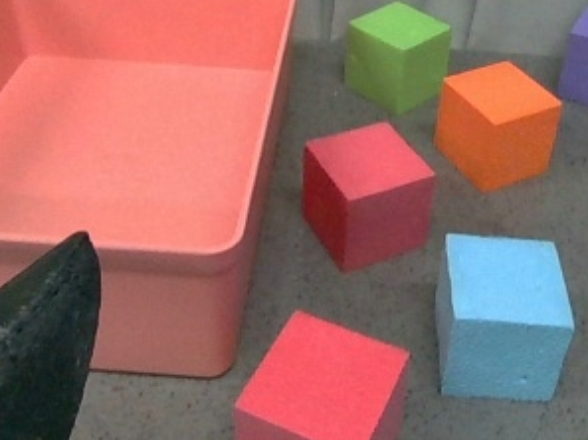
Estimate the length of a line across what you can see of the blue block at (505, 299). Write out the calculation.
True size ≈ 8.2 cm
Endpoints: (499, 396), (509, 238)
Apparent size = sqrt((509 - 499)^2 + (396 - 238)^2) = 158 px
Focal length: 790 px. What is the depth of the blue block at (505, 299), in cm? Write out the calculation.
Distance = focal length * true size / apparent size = 790 * 8.2 / 158 = 41.0 cm
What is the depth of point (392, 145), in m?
0.494
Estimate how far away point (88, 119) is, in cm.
60.1
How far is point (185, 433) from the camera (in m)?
0.386
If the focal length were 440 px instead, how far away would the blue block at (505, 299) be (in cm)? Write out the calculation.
Distance = focal length * true size / apparent size = 440 * 8.2 / 158 = 22.8 cm
